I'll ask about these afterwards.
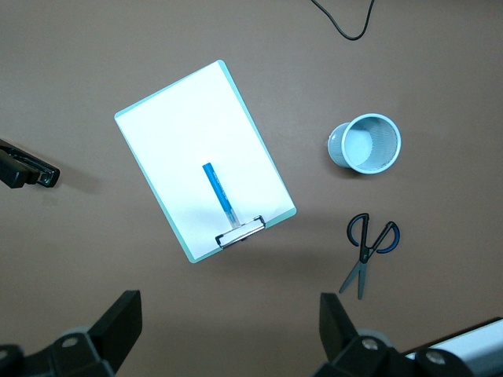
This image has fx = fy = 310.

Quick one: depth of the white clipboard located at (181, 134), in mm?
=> roughly 550mm
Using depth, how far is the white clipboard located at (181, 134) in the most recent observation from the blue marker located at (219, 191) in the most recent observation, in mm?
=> roughly 126mm
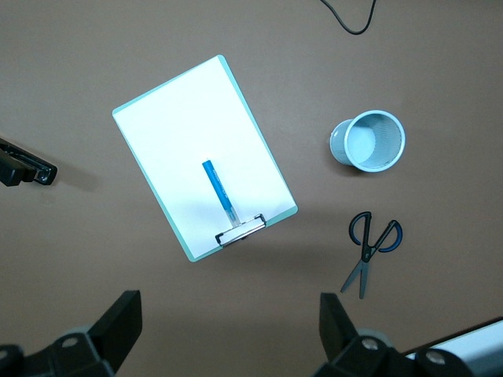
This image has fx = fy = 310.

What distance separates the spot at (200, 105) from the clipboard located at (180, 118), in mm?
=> roughly 43mm
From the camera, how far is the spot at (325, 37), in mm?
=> roughly 521mm
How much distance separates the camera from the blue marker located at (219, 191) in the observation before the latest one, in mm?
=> roughly 543mm
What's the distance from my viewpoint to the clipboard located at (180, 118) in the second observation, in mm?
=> roughly 537mm
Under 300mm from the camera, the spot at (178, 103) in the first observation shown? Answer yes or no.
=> no
